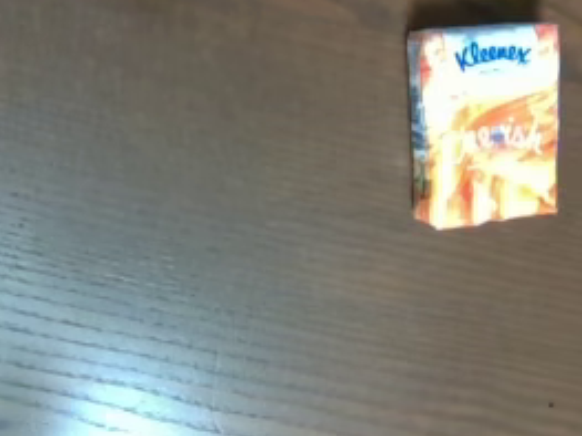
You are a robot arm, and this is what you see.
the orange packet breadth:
0.056 m
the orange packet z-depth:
0.261 m
